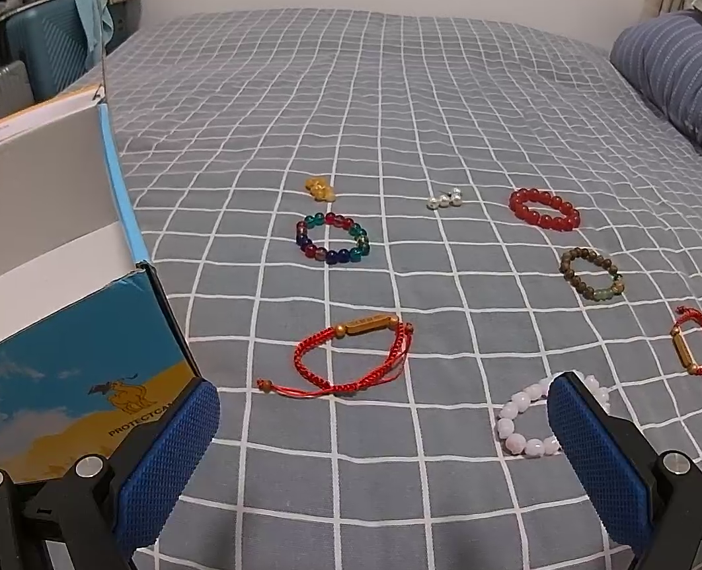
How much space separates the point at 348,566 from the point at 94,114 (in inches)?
14.29

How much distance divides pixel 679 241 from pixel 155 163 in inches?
24.92

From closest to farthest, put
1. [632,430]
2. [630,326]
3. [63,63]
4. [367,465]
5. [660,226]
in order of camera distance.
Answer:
[632,430] < [367,465] < [630,326] < [660,226] < [63,63]

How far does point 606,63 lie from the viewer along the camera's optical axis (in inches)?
34.93

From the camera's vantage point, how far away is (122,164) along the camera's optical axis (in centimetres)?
44.3

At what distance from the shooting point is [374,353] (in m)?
0.258

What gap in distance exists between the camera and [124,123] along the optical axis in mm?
547

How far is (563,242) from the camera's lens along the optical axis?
1.126ft

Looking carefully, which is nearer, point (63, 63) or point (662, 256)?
point (662, 256)

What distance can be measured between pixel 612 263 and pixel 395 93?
479mm

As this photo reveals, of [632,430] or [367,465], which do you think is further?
[367,465]

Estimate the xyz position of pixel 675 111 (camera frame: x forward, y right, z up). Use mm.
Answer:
(669, 763, 409)

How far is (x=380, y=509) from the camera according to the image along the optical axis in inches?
7.32

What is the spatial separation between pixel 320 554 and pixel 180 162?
43.8cm

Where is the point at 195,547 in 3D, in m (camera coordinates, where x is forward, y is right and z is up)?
(0.165, -0.081, -0.133)

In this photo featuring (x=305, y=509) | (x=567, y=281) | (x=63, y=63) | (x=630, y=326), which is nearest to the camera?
(x=305, y=509)

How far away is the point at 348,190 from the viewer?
395mm

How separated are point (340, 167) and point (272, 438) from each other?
306mm

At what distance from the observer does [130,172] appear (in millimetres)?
428

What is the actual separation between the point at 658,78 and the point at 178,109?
3.531ft

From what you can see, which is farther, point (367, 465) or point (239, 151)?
point (239, 151)

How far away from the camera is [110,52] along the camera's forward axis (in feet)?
2.914

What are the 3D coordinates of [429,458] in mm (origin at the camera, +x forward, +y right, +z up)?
(209, 42, -96)
